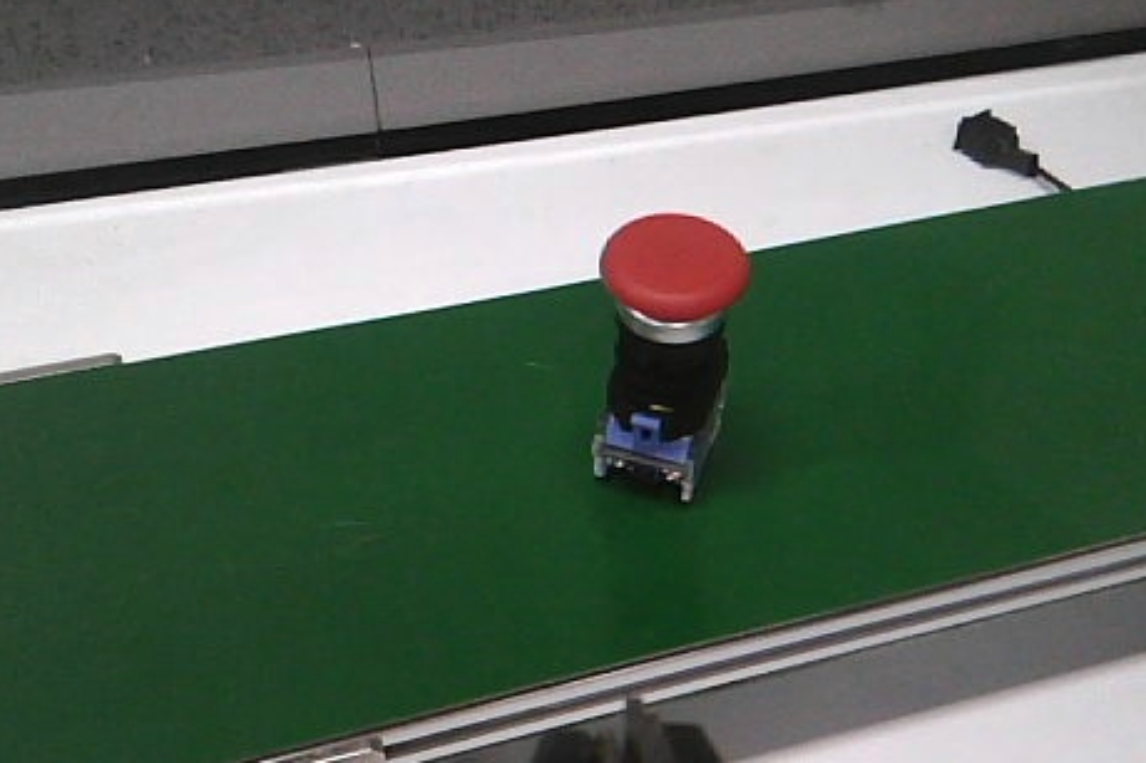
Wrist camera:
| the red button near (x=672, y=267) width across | 35 mm |
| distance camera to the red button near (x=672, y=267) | 286 mm |
